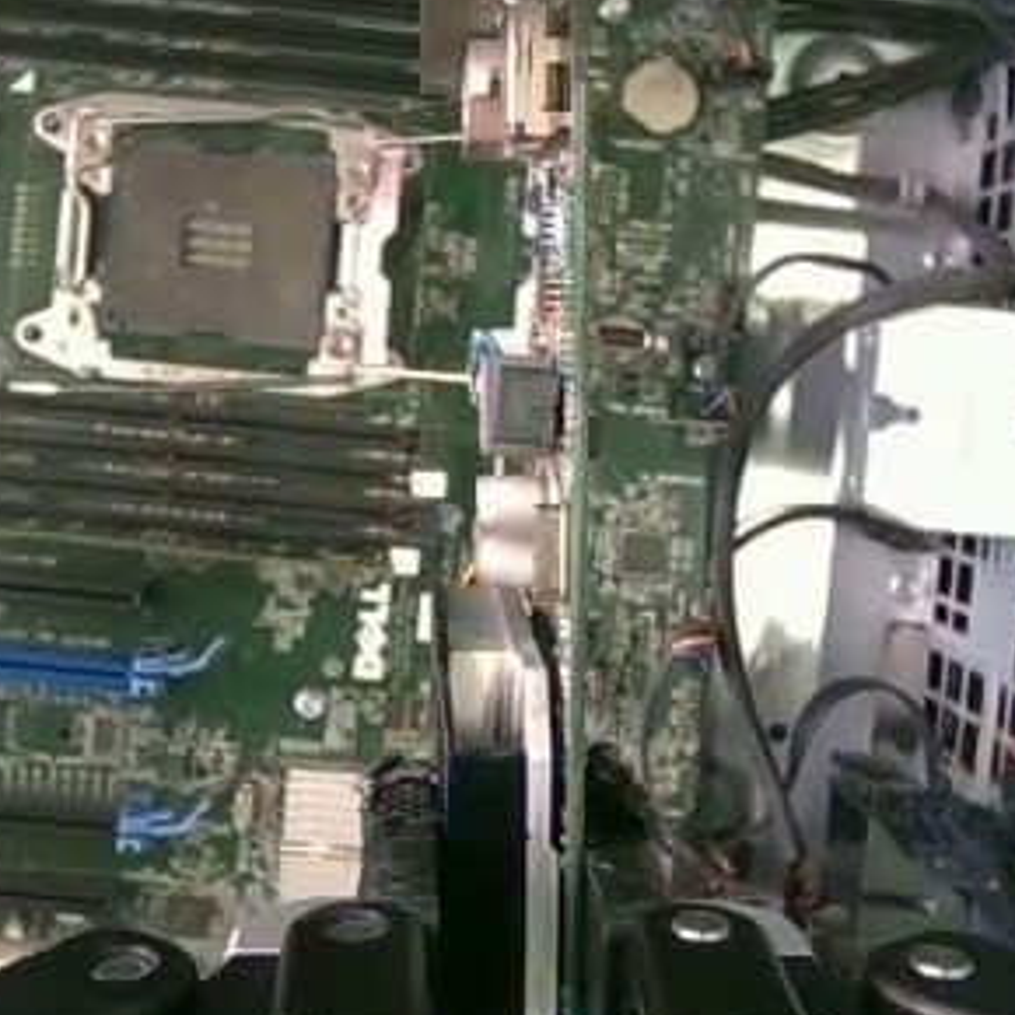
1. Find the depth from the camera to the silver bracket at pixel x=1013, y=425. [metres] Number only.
0.295
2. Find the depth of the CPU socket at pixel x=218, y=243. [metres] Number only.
0.367
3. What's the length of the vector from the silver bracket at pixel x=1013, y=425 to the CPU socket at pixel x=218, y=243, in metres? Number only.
0.201
